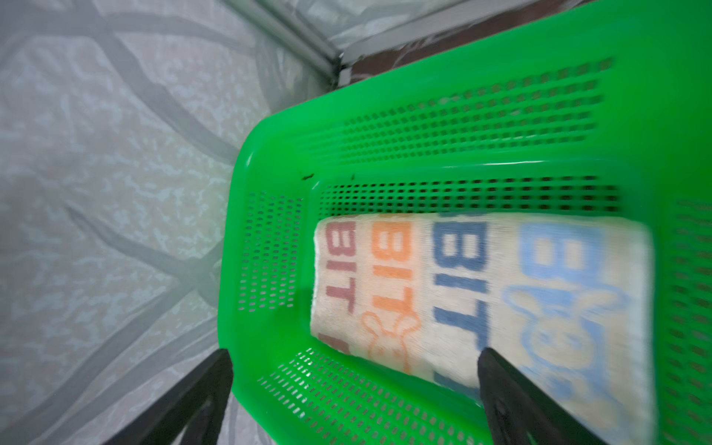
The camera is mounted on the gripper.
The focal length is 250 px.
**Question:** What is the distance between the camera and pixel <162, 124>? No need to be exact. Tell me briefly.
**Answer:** Maybe 0.24 meters.

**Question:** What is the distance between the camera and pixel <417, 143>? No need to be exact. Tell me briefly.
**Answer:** Maybe 0.21 meters.

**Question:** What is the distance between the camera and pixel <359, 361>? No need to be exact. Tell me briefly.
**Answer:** Maybe 0.27 meters.

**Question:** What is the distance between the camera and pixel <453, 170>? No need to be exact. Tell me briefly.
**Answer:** Maybe 0.22 meters.

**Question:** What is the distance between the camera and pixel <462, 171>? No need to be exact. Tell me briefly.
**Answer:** Maybe 0.22 meters.

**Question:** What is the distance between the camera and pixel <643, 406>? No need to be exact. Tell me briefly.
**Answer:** Maybe 0.13 meters.

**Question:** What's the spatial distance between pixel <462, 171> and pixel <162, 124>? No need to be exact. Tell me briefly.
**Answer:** Looks like 0.29 meters.

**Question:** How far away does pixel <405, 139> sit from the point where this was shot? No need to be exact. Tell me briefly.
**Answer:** Roughly 0.21 meters from the viewpoint.

